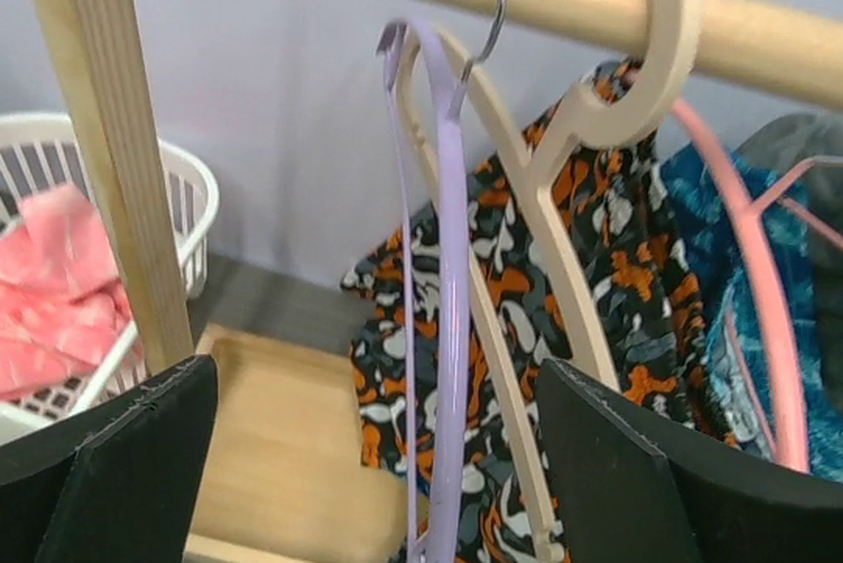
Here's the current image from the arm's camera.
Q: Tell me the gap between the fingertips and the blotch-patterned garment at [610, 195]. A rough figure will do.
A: 264mm
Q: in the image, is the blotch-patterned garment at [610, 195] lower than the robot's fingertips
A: no
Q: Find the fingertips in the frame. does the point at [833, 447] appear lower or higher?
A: lower
